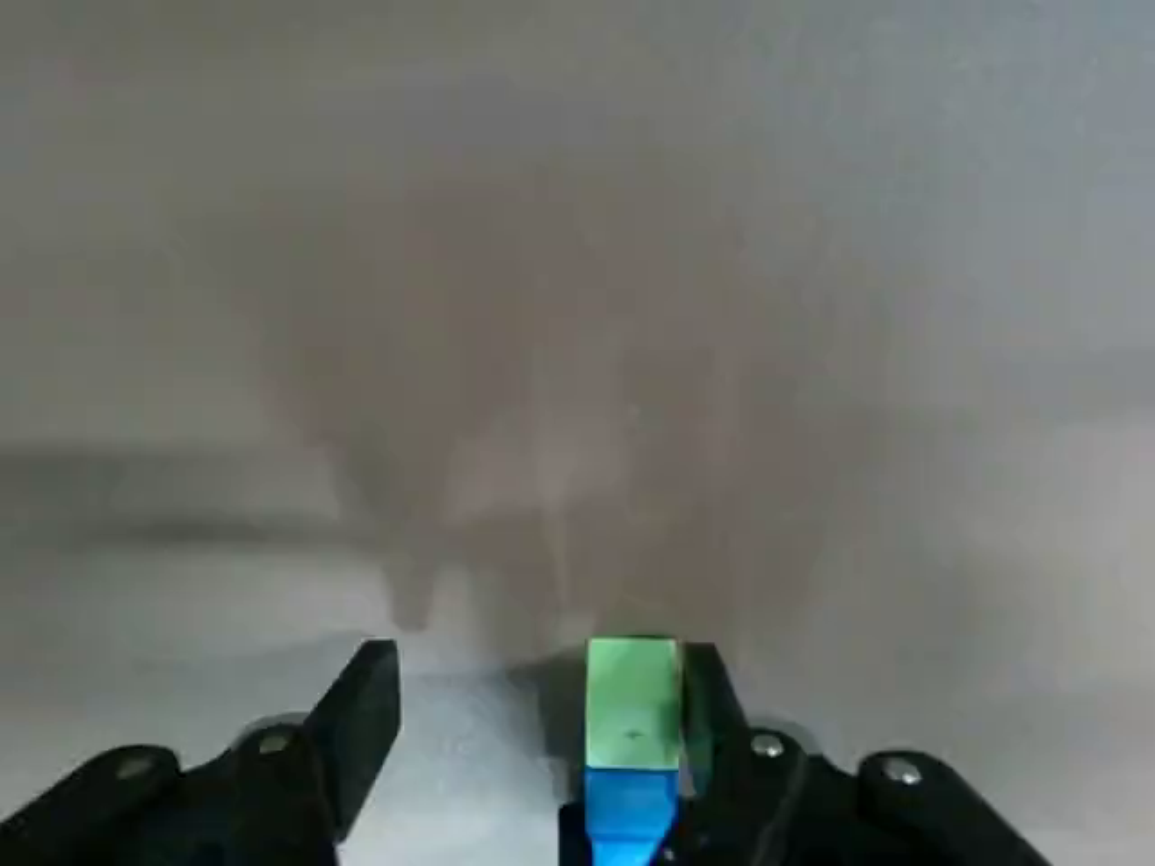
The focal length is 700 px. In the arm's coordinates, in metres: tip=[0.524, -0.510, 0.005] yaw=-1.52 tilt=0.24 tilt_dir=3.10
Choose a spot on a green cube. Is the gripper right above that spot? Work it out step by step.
Green cube: pixel (634, 700)
Where the gripper would land: (544, 662)
Error right in the picture ≈ 0.020 m
Error up in the picture ≈ -0.003 m
Picture right, in the arm's axes = (cos(yaw), sin(yaw)) = (cos(-1.52), sin(-1.52)) = (0.051, -0.999)
Picture up, in the arm's axes = (-sin(yaw), cos(yaw)) = (0.999, 0.051)
Move = error right × picture right + error up × picture up = 0.020 × (0.051, -0.999) + (-0.003) × (0.999, 0.051) = (-0.002, -0.020) m
Target = tip + move = (0.524, -0.510) + (-0.002, -0.020) = (0.522, -0.530) m
Length of the move = √((-0.002)² + (-0.020)²) = 0.02010 m
Lined up (within 0.02 m)? 0.02010 ≥ 0.02, so no
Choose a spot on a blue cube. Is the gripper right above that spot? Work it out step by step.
Blue cube: pixel (630, 810)
Where the gripper would land: (544, 662)
Error right in the picture ≈ 0.019 m
Error up in the picture ≈ -0.023 m
Picture right, in the arm's axes = (cos(yaw), sin(yaw)) = (cos(-1.52), sin(-1.52)) = (0.051, -0.999)
Picture up, in the arm's axes = (-sin(yaw), cos(yaw)) = (0.999, 0.051)
Move = error right × picture right + error up × picture up = 0.019 × (0.051, -0.999) + (-0.023) × (0.999, 0.051) = (-0.022, -0.020) m
Target = tip + move = (0.524, -0.510) + (-0.022, -0.020) = (0.502, -0.530) m
Length of the move = √((-0.022)² + (-0.020)²) = 0.030 m
Lined up (within 0.02 m)? 0.030 ≥ 0.02, so no
